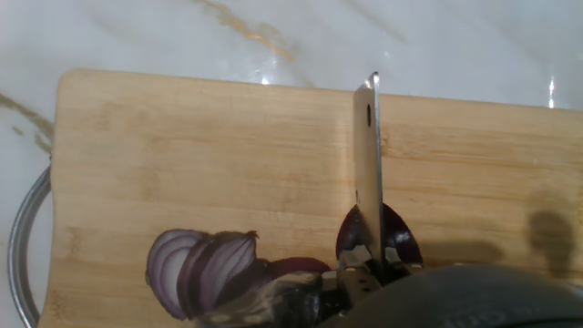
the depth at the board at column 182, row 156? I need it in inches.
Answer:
roughly 10.0 in
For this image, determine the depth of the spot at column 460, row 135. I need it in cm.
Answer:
roughly 25.0 cm
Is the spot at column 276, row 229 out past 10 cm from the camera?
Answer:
yes
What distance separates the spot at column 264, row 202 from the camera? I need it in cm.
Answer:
roughly 25.3 cm
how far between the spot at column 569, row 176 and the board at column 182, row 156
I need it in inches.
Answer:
roughly 9.2 in
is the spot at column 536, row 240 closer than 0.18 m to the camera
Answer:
no
